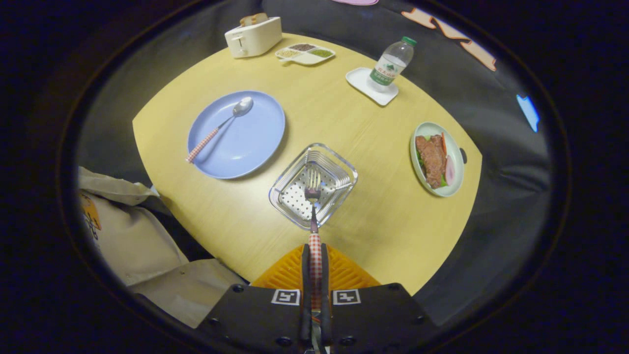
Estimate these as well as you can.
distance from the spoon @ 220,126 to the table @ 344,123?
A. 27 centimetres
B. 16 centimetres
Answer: A
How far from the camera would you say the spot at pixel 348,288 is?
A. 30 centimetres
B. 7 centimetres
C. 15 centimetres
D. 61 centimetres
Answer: B
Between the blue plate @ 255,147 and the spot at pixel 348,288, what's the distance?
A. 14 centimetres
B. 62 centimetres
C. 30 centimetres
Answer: C
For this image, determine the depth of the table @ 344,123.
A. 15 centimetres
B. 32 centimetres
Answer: B
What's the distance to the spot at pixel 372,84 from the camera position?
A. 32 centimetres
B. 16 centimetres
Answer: A
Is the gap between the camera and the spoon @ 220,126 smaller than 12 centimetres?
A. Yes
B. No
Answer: B
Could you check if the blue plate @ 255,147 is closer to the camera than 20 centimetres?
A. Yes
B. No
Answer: B
